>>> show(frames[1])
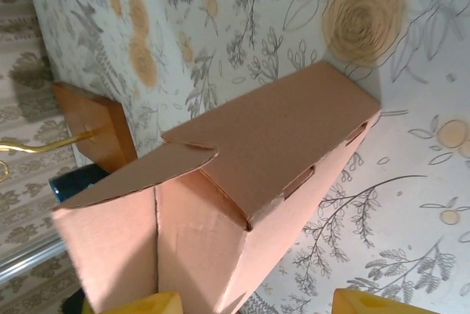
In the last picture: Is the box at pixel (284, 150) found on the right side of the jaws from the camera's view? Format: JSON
{"answer": true}
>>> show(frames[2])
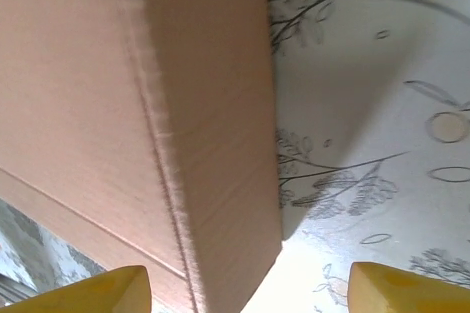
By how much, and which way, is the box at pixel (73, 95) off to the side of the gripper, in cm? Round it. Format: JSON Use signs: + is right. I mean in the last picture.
{"right_cm": -4}
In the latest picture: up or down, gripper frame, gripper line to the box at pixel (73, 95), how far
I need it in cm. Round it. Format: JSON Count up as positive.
{"up_cm": 4}
